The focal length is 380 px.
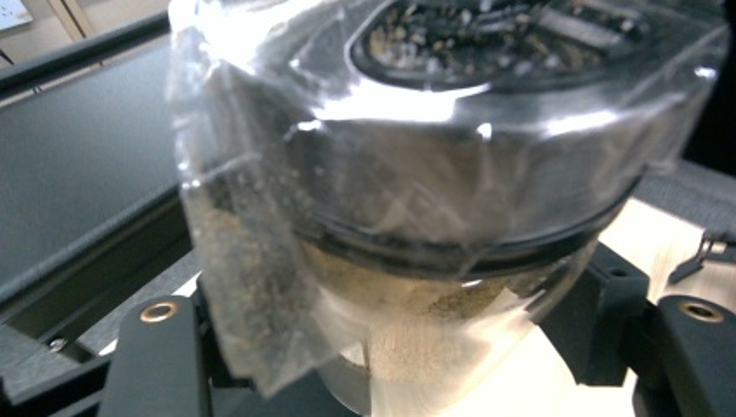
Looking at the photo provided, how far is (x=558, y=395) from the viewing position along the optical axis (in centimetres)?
39.3

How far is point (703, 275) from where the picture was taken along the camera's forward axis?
1.581 feet

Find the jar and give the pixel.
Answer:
(434, 216)

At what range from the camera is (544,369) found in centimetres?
41.0

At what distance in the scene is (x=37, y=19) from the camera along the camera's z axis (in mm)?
1483

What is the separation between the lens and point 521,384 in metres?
0.40

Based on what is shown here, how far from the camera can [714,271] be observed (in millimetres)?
484

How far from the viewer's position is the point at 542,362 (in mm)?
416

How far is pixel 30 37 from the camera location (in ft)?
4.86
